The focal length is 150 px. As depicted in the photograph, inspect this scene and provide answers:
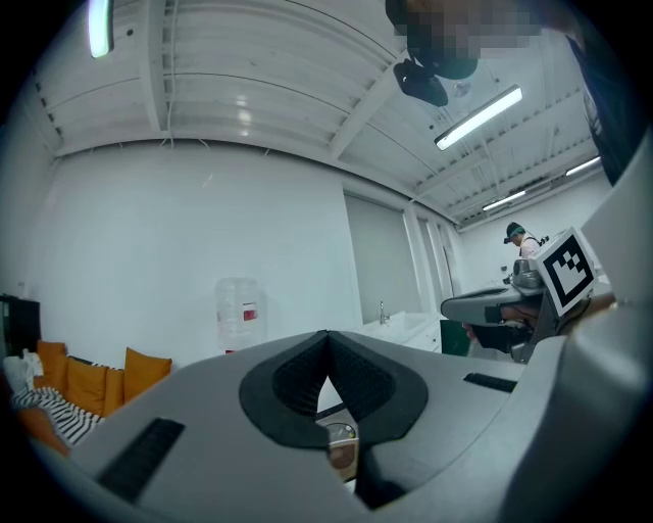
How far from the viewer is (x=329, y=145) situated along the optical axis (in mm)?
1661

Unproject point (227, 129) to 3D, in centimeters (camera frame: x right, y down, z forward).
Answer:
(-102.1, -131.1, 112.3)

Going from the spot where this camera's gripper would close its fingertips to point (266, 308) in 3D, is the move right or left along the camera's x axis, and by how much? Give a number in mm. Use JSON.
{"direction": "left", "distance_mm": 477}

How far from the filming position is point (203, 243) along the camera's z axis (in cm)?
99.3

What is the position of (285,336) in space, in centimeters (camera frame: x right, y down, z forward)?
(-33.5, 63.0, 112.4)

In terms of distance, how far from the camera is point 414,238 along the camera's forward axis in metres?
2.666

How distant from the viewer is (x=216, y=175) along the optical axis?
114.8cm

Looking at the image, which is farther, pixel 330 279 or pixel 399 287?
pixel 399 287

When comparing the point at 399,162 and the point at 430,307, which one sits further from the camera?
the point at 430,307

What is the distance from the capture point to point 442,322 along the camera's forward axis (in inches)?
63.29

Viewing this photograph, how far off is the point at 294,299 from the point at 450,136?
2328 millimetres

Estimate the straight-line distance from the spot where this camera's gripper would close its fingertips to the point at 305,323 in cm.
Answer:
124.7

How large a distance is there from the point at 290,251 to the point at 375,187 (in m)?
1.804

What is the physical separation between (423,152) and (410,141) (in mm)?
365

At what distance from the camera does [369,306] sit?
1.821 m

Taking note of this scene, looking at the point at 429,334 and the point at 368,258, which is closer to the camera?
the point at 429,334

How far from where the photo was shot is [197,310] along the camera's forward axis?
866mm

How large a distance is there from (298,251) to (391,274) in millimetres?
1498

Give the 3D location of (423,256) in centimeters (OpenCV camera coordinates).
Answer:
(178.0, -1.3, 255.9)

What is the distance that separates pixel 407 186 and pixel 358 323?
2503 mm

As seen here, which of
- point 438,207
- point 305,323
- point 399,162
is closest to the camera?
point 305,323

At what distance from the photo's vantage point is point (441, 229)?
374.7 cm

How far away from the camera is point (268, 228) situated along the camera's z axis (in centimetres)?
128.8

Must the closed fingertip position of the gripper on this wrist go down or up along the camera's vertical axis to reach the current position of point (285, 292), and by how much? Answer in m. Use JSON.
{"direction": "down", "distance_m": 0.235}

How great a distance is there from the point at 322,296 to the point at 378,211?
5.830ft

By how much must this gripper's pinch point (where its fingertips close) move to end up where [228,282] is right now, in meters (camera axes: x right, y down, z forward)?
(-0.595, 0.094, 0.702)

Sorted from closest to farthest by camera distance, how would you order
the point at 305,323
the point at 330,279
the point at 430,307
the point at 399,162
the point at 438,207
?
the point at 305,323, the point at 330,279, the point at 399,162, the point at 430,307, the point at 438,207
